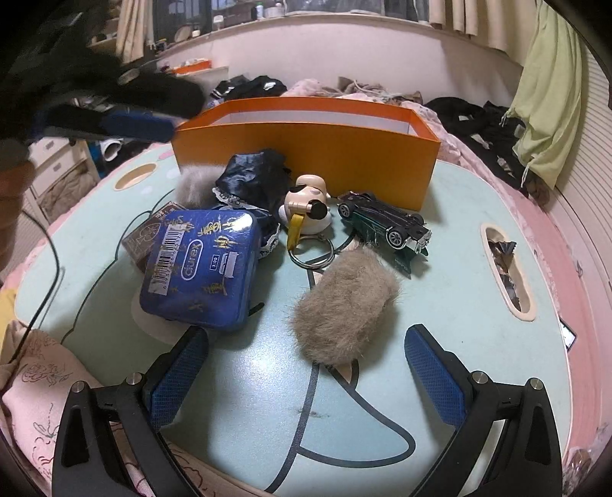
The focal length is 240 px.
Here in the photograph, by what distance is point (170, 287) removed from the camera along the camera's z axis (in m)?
0.120

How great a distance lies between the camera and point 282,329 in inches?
5.28

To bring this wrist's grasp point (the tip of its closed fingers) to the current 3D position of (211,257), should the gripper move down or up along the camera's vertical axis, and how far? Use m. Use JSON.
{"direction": "up", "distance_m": 0.036}

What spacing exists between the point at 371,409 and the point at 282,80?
1.464m

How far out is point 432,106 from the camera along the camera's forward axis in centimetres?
86.9

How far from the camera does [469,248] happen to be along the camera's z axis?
0.554 feet

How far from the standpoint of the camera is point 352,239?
0.178m

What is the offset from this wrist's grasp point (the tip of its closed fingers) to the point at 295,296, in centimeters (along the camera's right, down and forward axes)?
(-0.5, -1.2, 1.9)

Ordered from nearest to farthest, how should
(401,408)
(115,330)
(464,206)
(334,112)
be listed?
(401,408) → (115,330) → (464,206) → (334,112)

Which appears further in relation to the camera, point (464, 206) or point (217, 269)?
point (464, 206)

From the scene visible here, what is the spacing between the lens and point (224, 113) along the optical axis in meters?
0.280

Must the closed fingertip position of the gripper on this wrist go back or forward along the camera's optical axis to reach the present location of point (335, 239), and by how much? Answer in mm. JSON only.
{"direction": "forward", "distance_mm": 50}

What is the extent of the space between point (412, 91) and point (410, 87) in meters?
0.024

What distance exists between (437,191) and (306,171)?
0.499ft

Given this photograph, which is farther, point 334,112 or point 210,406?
point 334,112

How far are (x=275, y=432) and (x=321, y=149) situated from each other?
200 mm

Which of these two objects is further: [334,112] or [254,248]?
[334,112]

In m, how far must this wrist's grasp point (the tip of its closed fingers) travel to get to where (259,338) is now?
0.028

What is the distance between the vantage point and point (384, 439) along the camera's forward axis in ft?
0.282

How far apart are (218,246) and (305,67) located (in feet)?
4.418

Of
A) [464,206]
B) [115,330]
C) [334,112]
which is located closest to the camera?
[115,330]

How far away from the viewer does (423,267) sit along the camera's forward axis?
0.160 metres

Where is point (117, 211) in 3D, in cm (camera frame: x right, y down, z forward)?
(-23.5, -5.8, 22.8)

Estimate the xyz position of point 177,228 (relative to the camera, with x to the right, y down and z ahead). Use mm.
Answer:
(-80, -18, 136)

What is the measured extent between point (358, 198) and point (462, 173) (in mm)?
212

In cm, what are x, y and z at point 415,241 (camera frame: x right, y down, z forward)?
(7.4, -1.0, 13.9)

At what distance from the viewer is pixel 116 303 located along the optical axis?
0.140 meters
